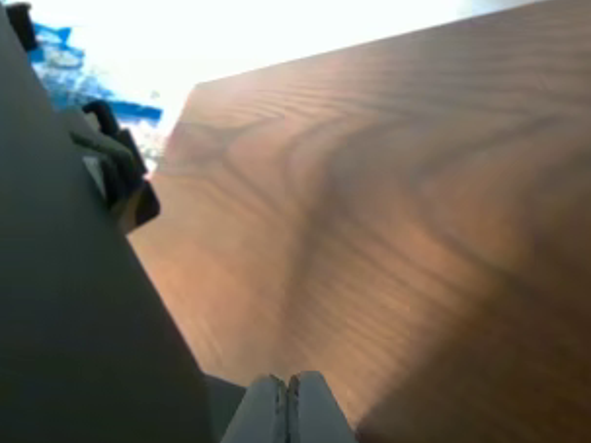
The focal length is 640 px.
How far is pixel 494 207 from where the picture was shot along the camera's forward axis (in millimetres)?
287

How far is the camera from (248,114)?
0.685m

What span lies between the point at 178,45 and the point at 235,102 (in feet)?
1.083

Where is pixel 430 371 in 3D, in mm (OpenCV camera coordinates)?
(59, 66, 283)

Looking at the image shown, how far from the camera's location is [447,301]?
290mm

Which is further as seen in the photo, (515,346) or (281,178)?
(281,178)

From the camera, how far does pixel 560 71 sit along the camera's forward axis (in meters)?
0.285

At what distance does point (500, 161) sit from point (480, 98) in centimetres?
4.8

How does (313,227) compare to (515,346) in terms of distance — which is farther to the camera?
(313,227)

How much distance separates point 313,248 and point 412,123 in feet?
0.354

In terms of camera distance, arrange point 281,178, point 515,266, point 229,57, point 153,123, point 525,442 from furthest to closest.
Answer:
point 153,123 → point 229,57 → point 281,178 → point 515,266 → point 525,442

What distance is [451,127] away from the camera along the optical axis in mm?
341

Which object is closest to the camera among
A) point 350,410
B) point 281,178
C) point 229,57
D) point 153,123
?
point 350,410

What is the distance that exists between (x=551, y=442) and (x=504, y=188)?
4.42 inches

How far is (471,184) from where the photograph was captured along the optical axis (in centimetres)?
30.9

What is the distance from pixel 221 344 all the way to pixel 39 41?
0.899 meters

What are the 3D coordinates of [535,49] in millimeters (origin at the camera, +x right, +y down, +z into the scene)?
(117, -84, 306)

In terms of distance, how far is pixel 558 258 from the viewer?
24.6 centimetres

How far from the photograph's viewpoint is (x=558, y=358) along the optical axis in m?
0.228

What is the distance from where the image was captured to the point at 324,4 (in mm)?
523

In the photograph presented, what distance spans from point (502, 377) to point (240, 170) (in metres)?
0.416

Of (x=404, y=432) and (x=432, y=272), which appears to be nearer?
(x=404, y=432)

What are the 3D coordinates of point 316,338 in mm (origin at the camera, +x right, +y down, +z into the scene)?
(12, 68, 377)
